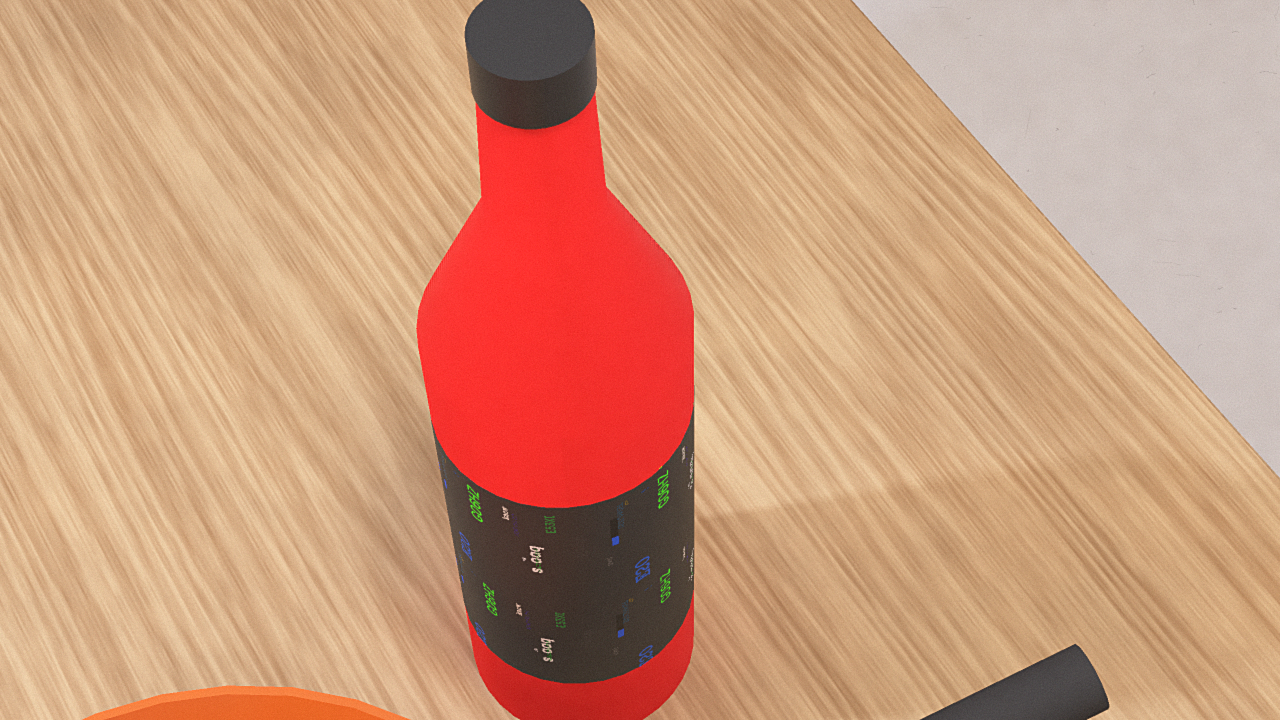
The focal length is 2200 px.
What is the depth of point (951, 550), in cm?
77.1
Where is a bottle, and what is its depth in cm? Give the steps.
Position in the image: (561, 394)
Edge pixels: (420, 359), (693, 359)
Apparent size = 693 - 420 = 273 px
Real size ≈ 7.3 cm
Distance = focal length × real size / apparent size = 2200 × 7.3 / 273 = 58.8 cm
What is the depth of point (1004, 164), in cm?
180.2
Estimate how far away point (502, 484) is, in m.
0.606
